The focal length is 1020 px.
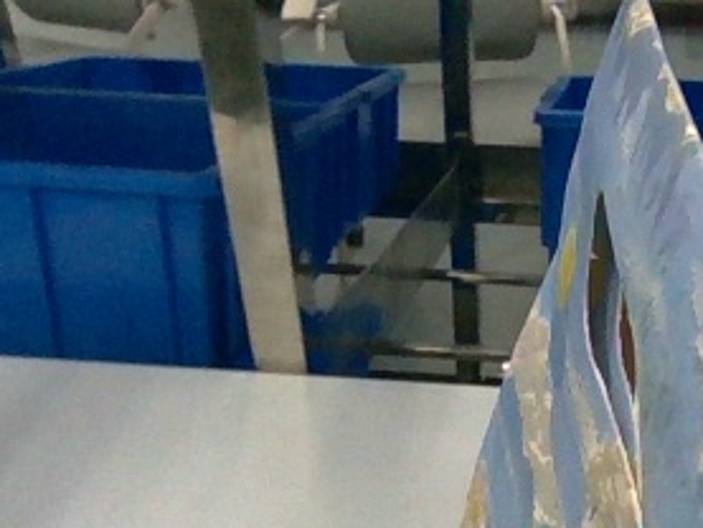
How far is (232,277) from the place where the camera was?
2.684 feet

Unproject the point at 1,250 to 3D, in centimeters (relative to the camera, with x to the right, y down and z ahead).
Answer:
(-25.8, -0.8, 82.8)

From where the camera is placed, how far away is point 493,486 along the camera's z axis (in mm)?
179

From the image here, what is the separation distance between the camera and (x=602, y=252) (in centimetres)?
13.7

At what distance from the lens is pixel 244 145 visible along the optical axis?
646 mm

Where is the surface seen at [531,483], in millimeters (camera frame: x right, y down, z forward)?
(27, 33, 147)

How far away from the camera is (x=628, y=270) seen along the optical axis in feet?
0.375

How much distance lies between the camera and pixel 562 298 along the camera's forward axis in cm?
15.2

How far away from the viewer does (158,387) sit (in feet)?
2.375

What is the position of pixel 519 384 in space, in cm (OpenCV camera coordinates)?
(2.9, 2.1, 17.3)

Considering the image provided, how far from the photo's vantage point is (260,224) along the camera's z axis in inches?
26.43

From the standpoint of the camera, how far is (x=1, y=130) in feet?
3.852
